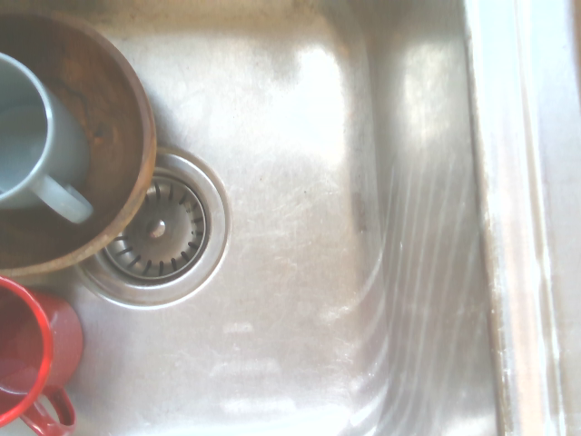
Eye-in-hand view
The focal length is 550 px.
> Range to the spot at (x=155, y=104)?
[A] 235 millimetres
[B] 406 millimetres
B
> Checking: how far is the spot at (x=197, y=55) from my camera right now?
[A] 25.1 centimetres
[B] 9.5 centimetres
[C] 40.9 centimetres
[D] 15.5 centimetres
C
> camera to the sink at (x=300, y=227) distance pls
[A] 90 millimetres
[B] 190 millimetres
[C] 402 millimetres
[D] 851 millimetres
C
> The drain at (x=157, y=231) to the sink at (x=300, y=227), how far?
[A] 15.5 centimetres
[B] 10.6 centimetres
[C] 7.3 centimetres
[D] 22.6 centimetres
B
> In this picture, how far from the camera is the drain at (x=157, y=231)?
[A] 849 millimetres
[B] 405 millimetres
B
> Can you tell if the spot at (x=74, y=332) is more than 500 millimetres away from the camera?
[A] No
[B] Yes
A
